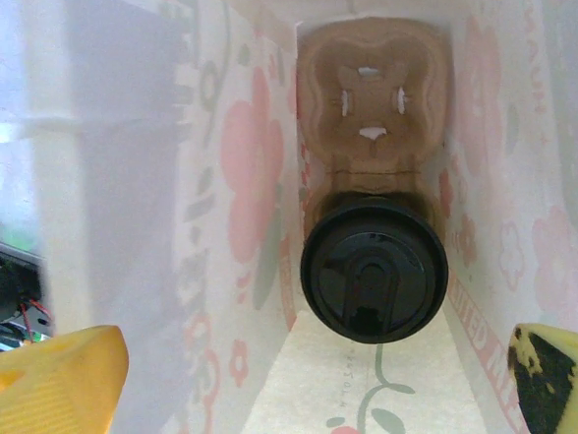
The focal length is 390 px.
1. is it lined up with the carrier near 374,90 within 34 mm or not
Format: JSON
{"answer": false}
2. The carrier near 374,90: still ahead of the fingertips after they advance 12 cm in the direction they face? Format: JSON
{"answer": true}
